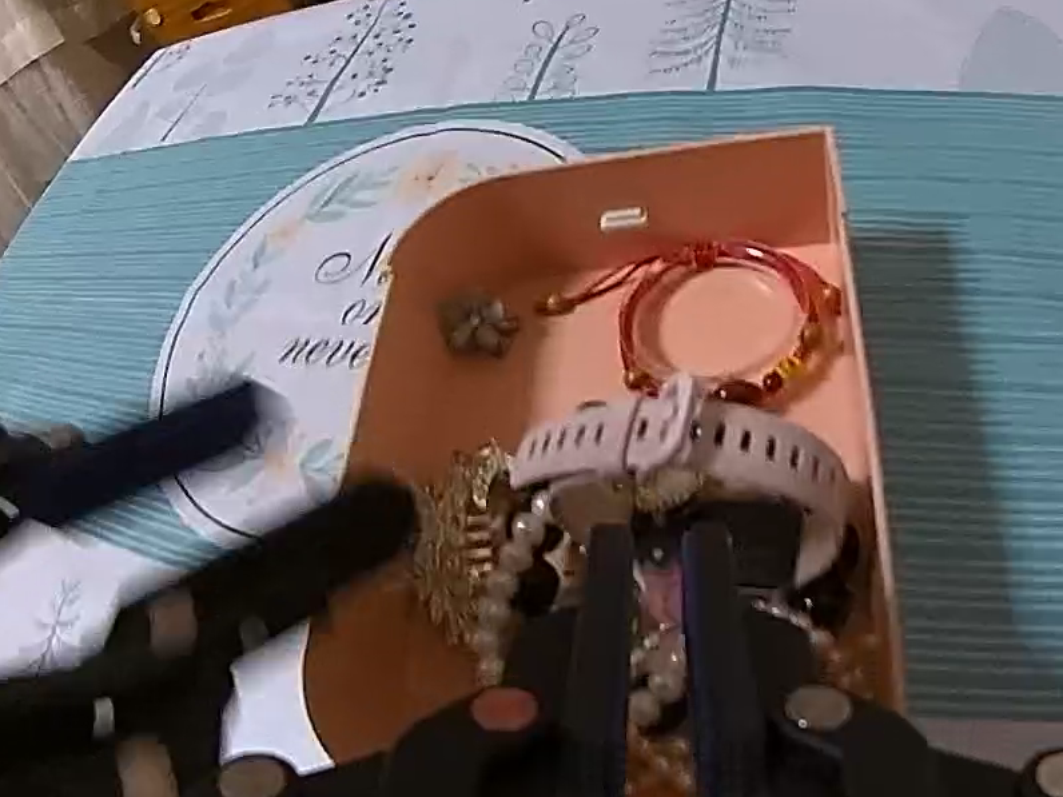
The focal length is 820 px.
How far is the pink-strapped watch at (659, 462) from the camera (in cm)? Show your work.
Actual size ≈ 6.8 cm
Opposite edges: (527, 434), (850, 503)
Size in pixels = √((850 − 527)² + (503 − 434)²) = 330 px
Depth = focal length × actual size / size in pixels = 820 × 6.8 / 330 = 16.9 cm
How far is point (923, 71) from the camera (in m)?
0.31
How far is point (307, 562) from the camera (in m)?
0.11
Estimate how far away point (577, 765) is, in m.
0.07
